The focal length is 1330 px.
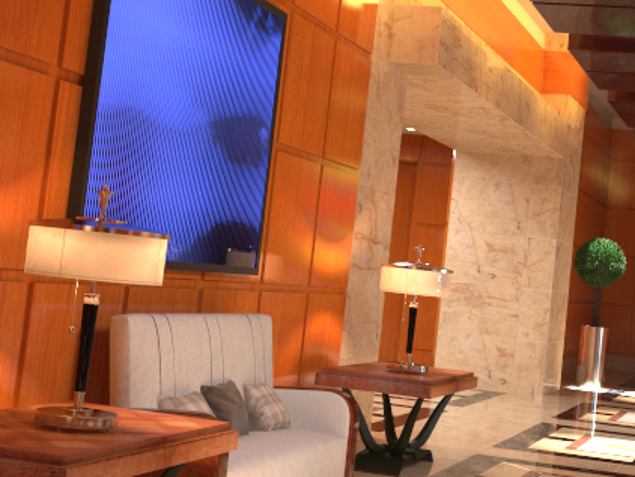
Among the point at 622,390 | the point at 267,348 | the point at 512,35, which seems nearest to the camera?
the point at 267,348

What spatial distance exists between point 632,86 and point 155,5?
7951 mm

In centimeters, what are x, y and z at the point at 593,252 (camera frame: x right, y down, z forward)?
(360, 18, 1722)

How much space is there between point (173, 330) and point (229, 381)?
0.58 meters

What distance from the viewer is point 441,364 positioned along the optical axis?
15652 mm

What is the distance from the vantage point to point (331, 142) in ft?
27.7

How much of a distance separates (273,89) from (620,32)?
13.3ft

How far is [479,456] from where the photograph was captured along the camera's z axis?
30.9ft

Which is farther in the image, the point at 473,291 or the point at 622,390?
the point at 622,390

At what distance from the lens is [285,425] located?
668 cm

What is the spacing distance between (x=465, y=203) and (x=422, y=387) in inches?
312

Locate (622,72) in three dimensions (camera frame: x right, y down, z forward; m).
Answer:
(2.85, -1.54, 12.22)

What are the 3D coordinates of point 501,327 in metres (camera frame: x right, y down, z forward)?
(2.14, 1.03, 15.44)

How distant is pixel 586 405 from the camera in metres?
14.4

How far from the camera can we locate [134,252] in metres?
4.38

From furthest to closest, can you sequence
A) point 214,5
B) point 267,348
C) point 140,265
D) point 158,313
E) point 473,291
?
point 473,291 → point 267,348 → point 214,5 → point 158,313 → point 140,265

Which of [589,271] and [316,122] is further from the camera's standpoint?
[589,271]

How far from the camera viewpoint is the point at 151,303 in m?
6.29

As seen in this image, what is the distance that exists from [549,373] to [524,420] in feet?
11.7

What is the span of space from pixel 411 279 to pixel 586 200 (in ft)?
38.9

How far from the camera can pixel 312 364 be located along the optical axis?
852cm

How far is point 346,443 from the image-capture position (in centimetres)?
688

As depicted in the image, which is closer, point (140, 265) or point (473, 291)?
point (140, 265)
